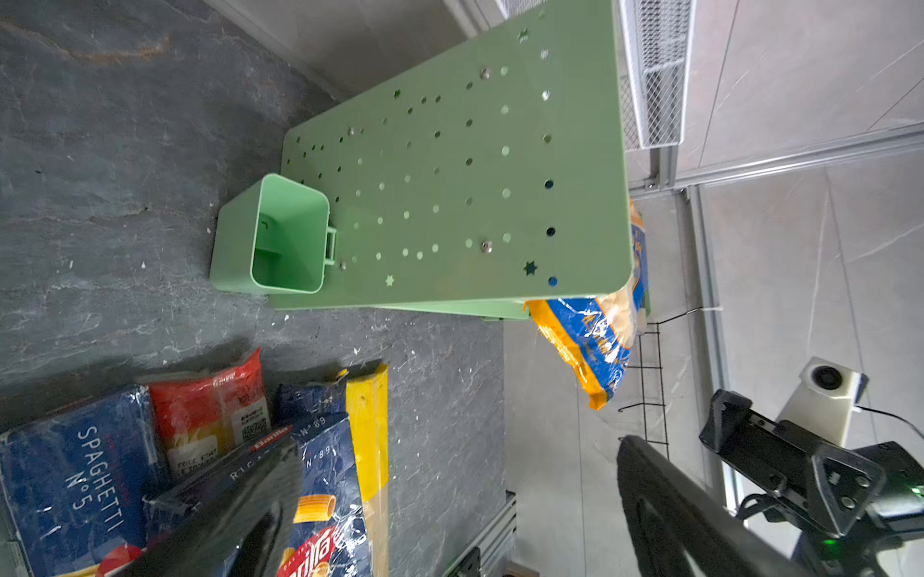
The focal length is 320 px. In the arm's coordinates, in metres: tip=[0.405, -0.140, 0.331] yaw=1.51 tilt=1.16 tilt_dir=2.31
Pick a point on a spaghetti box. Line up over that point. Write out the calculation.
Spaghetti box: pixel (82, 465)
Where the gripper would land: (130, 404)
Error right in the picture ≈ -0.017 m
Error up in the picture ≈ -0.034 m
Picture right, in the arm's axes = (cos(yaw), sin(yaw)) = (cos(1.51), sin(1.51)) = (0.061, 0.998)
Picture up, in the arm's axes = (-sin(yaw), cos(yaw)) = (-0.998, 0.061)
Move = error right × picture right + error up × picture up = -0.017 × (0.061, 0.998) + (-0.034) × (-0.998, 0.061) = (0.033, -0.019) m
Goal = tip + move = (0.405, -0.140) + (0.033, -0.019) = (0.438, -0.159) m
Length of the move = √(0.033² + (-0.019)²) = 0.038 m
Lined up already (within 0.02 m)? 0.038 ≥ 0.02, so no
